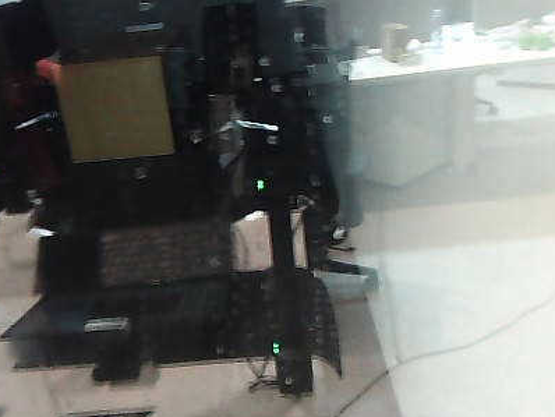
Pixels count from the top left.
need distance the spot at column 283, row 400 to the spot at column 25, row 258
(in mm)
700 millimeters or so.
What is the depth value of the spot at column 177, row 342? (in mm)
Close to 1147 millimeters.
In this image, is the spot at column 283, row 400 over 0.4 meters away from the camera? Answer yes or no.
yes
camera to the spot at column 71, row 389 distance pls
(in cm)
Roughly 109 centimeters from the viewpoint.
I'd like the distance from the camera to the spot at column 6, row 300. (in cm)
It's about 138 centimeters away.
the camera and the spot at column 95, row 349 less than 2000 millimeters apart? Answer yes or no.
yes
